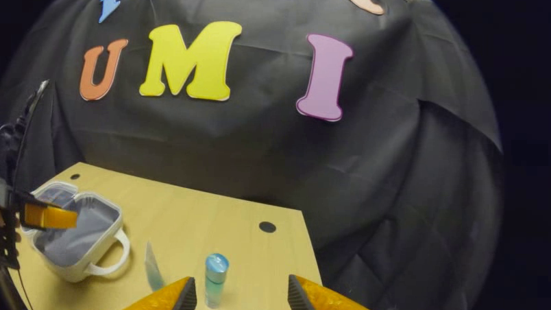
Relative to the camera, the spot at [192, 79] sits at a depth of 0.667 m.
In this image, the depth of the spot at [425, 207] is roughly 0.715 m.
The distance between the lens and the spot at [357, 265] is 0.938 m.
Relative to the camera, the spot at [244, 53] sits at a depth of 0.649 m.
